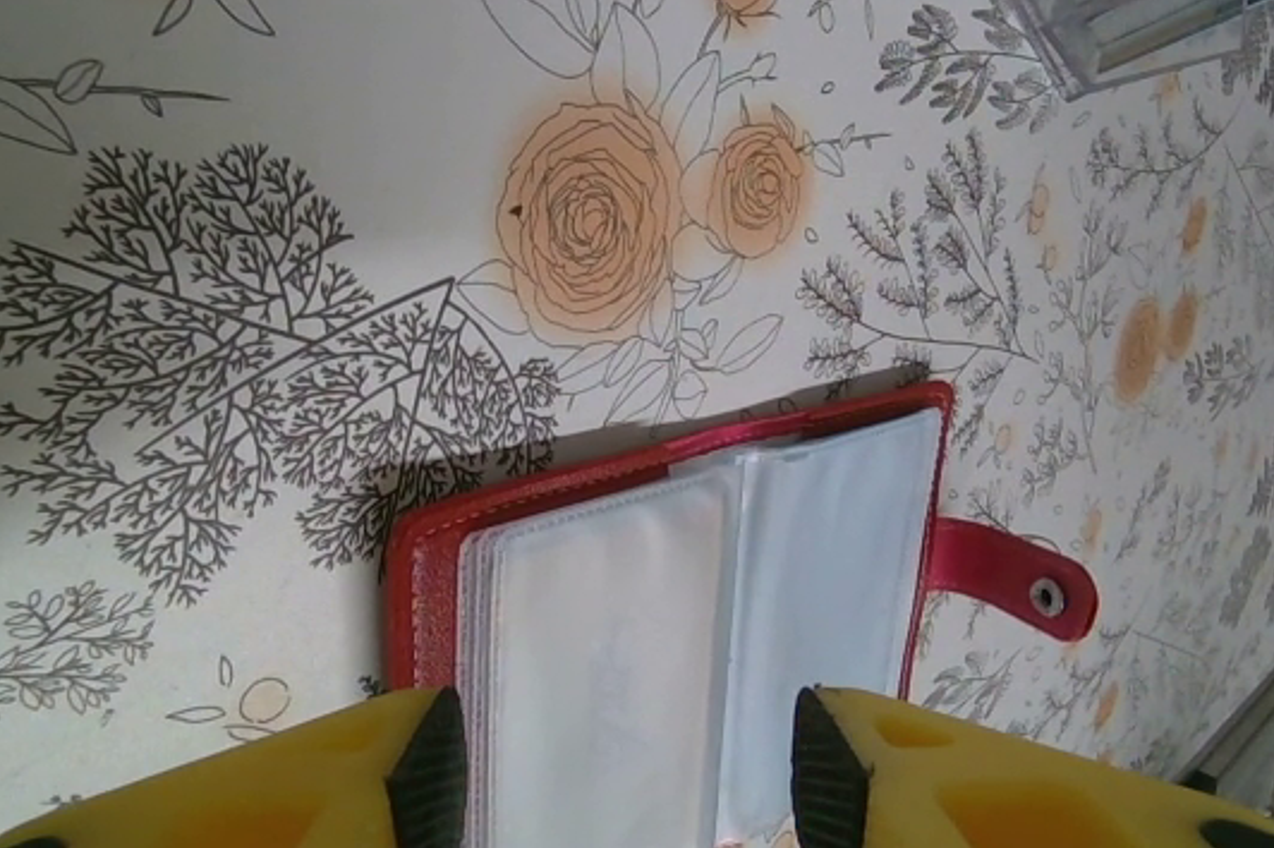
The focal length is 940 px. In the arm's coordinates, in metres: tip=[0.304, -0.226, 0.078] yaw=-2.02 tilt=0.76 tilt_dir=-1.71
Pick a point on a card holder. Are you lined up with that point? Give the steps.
Card holder: pixel (678, 607)
Where the gripper would land if lowered vertically: (344, 548)
Offset right in the image ≈ 0.061 m
Offset up in the image ≈ -0.028 m
Image right, in the arm's axes = (cos(yaw), sin(yaw)) = (cos(-2.02), sin(-2.02)) = (-0.434, -0.901)
Image up, in the arm's axes = (-sin(yaw), cos(yaw)) = (0.901, -0.434)
Move = offset right * image right + offset up * image up = 0.061 * (-0.434, -0.901) + (-0.028) * (0.901, -0.434) = (-0.052, -0.043) m
New position = tip + move = (0.304, -0.226) + (-0.052, -0.043) = (0.252, -0.269) m
Distance to move = sqrt((-0.052)^2 + (-0.043)^2) = 0.067 m
Lined up (within 0.02 m)? 0.067 >= 0.02, so no
